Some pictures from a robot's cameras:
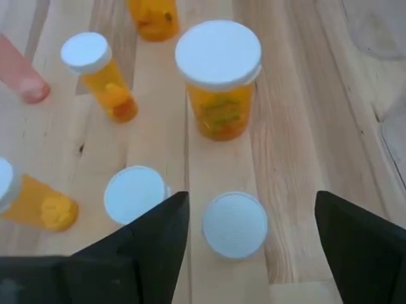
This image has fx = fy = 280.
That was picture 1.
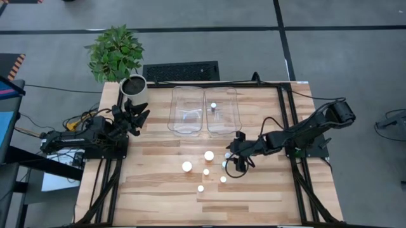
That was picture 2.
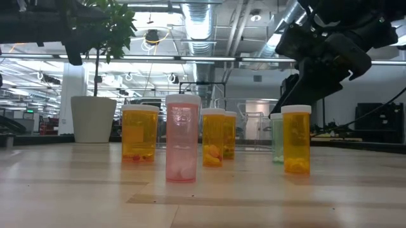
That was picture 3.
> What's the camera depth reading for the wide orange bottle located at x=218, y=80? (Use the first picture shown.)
about 13 cm
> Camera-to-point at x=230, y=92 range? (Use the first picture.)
about 14 cm
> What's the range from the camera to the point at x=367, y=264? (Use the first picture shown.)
about 7 cm
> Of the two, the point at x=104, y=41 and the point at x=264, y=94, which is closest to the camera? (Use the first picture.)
the point at x=104, y=41
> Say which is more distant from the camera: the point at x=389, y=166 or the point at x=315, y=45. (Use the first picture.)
the point at x=315, y=45
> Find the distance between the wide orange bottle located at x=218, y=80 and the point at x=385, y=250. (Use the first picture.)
about 10 cm
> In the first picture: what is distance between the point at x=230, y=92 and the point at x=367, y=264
about 10 cm
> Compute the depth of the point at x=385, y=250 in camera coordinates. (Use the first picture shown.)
about 6 cm
